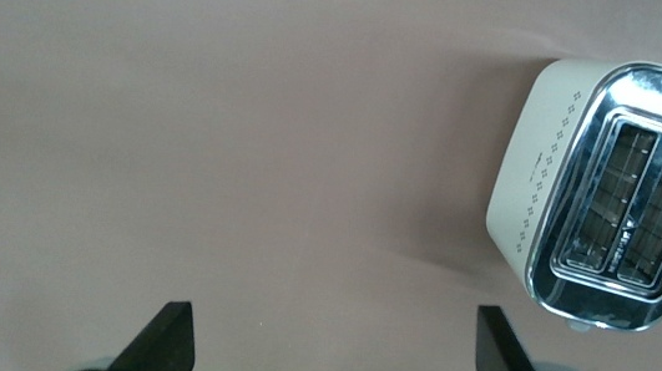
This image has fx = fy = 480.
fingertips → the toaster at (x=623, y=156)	0.391 m.
